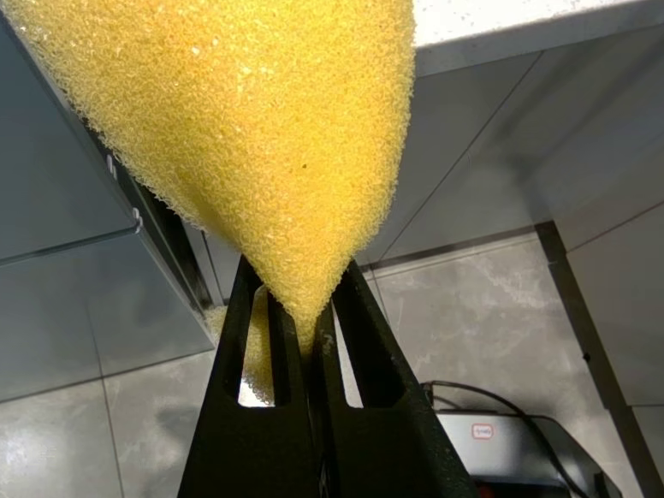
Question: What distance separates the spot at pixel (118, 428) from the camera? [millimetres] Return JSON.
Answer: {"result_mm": 1022}

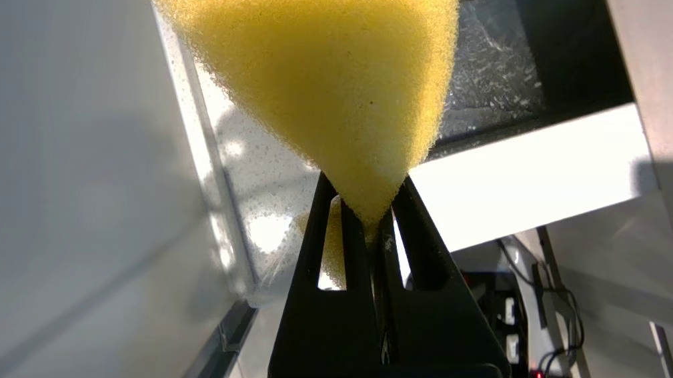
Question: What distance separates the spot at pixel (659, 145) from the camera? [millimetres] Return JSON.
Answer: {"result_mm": 472}

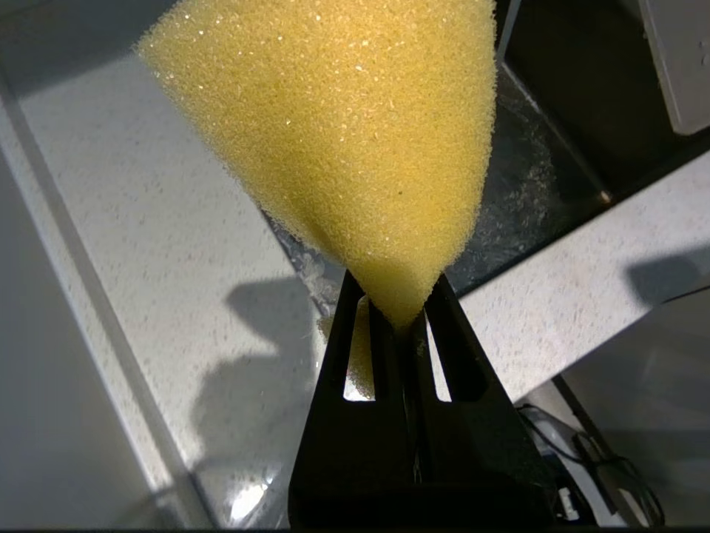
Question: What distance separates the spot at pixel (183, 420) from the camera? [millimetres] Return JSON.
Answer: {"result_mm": 384}

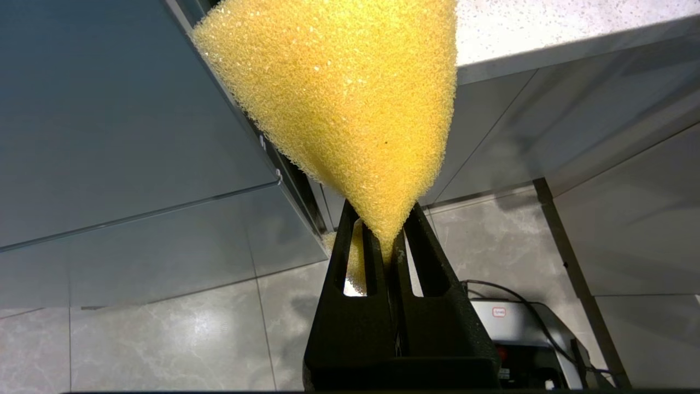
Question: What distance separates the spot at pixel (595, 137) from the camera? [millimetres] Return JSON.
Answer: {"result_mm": 717}

